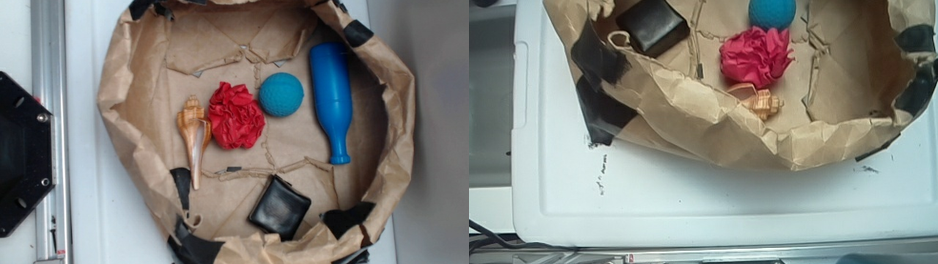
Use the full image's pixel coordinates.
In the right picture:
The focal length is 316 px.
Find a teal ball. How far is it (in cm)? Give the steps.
Location: (772, 6)
Edges: (748, 6), (795, 6)
Apparent span = 795 - 748 = 47 px
True span ≈ 3.8 cm
Depth = focal length · true span / apparent span = 316 · 3.8 / 47 = 25.5 cm
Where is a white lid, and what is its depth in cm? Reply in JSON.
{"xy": [724, 201], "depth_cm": 27.5}
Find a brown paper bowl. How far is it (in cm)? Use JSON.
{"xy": [697, 114], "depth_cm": 18.2}
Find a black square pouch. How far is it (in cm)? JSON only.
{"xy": [653, 22], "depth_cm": 26.1}
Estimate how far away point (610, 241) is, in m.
0.28
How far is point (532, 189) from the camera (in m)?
0.28
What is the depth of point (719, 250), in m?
0.27
